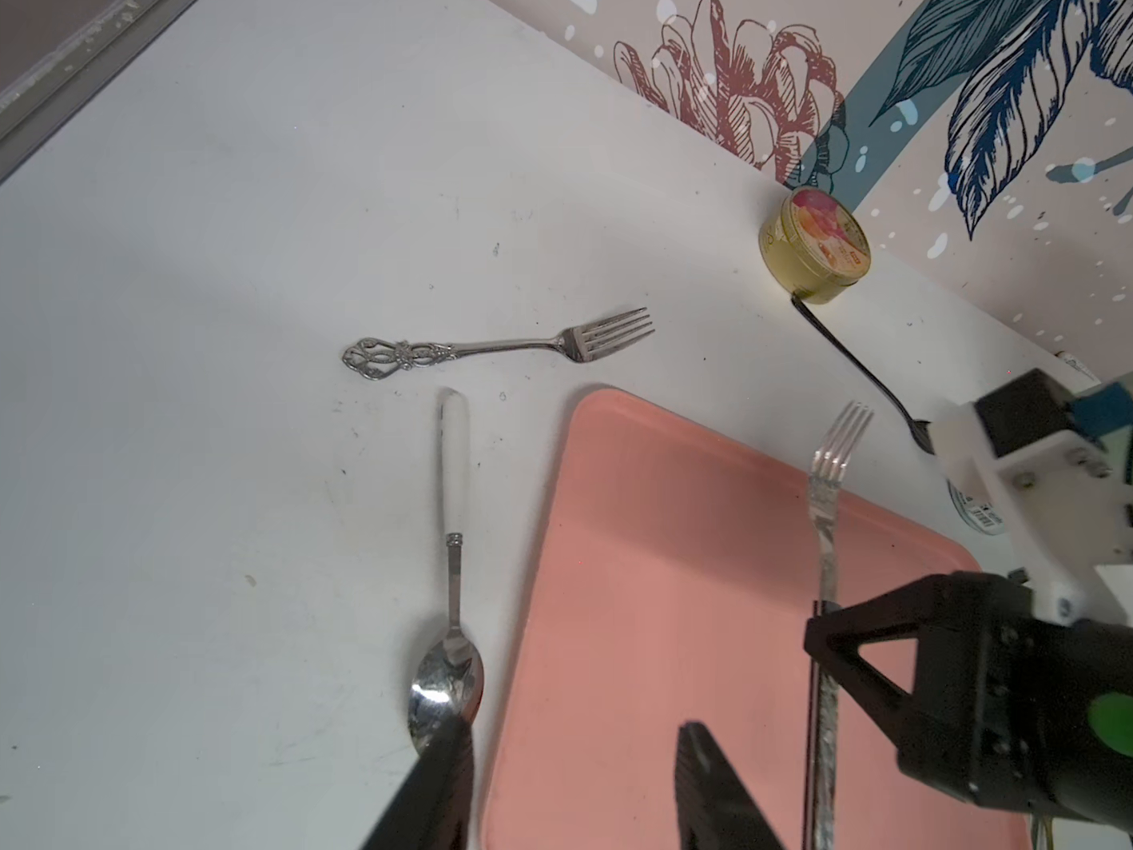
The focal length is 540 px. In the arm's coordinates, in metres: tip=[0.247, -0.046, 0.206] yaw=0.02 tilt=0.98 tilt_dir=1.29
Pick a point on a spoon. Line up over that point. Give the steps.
Spoon: pixel (447, 681)
Going straight down, the gripper lands at: (415, 720)
Error right in the picture: about 0.013 m
Error up in the picture: about 0.017 m
Picture right, in the arm's axes = (cos(yaw), sin(yaw)) = (cos(0.02), sin(0.02)) = (1.000, 0.020)
Picture up, in the arm's axes = (-sin(yaw), cos(yaw)) = (-0.020, 1.000)
Move = error right * picture right + error up * picture up = 0.013 * (1.000, 0.020) + 0.017 * (-0.020, 1.000) = (0.013, 0.017) m
Target = tip + move = (0.247, -0.046) + (0.013, 0.017) = (0.260, -0.029) m
Distance to move = sqrt(0.013^2 + 0.017^2) = 0.021 m
Lined up already (within 0.02 m)? 0.021 >= 0.02, so no
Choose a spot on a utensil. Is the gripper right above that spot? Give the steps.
Utensil: pixel (607, 335)
Going straight down, the gripper lands at: (415, 720)
Error right in the picture: about 0.107 m
Error up in the picture: about 0.237 m
Picture right, in the arm's axes = (cos(yaw), sin(yaw)) = (cos(0.02), sin(0.02)) = (1.000, 0.020)
Picture up, in the arm's axes = (-sin(yaw), cos(yaw)) = (-0.020, 1.000)
Move = error right * picture right + error up * picture up = 0.107 * (1.000, 0.020) + 0.237 * (-0.020, 1.000) = (0.102, 0.239) m
Target = tip + move = (0.247, -0.046) + (0.102, 0.239) = (0.349, 0.193) m
Distance to move = sqrt(0.102^2 + 0.239^2) = 0.260 m
Lined up (within 0.02 m)? 0.260 >= 0.02, so no
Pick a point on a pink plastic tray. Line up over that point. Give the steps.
Pink plastic tray: pixel (677, 575)
Going straight down, the gripper lands at: (415, 720)
Error right in the picture: about 0.151 m
Error up in the picture: about 0.076 m
Picture right, in the arm's axes = (cos(yaw), sin(yaw)) = (cos(0.02), sin(0.02)) = (1.000, 0.020)
Picture up, in the arm's axes = (-sin(yaw), cos(yaw)) = (-0.020, 1.000)
Move = error right * picture right + error up * picture up = 0.151 * (1.000, 0.020) + 0.076 * (-0.020, 1.000) = (0.149, 0.079) m
Target = tip + move = (0.247, -0.046) + (0.149, 0.079) = (0.396, 0.033) m
Distance to move = sqrt(0.149^2 + 0.079^2) = 0.169 m
Lined up already (within 0.02 m)? 0.169 >= 0.02, so no
